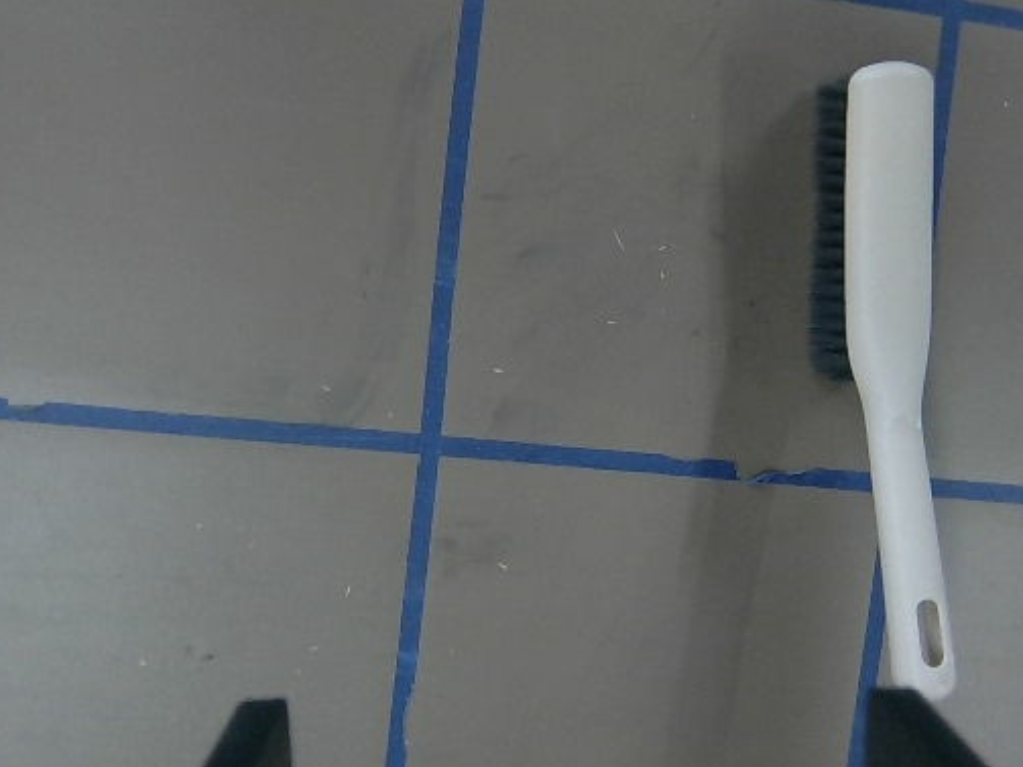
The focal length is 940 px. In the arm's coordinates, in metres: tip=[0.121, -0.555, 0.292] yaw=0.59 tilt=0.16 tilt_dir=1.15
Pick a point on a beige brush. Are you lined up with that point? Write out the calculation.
Beige brush: at (883, 332)
Where the gripper would land: (449, 487)
Error right in the picture ≈ 0.188 m
Error up in the picture ≈ 0.068 m
Picture right, in the arm's axes = (cos(yaw), sin(yaw)) = (cos(0.59), sin(0.59)) = (0.831, 0.556)
Picture up, in the arm's axes = (-sin(yaw), cos(yaw)) = (-0.556, 0.831)
Move = error right × picture right + error up × picture up = 0.188 × (0.831, 0.556) + 0.068 × (-0.556, 0.831) = (0.118, 0.161) m
Goal = tip + move = (0.121, -0.555) + (0.118, 0.161) = (0.239, -0.394) m
Length of the move = √(0.118² + 0.161²) = 0.200 m
Lined up (within 0.02 m)? 0.200 ≥ 0.02, so no
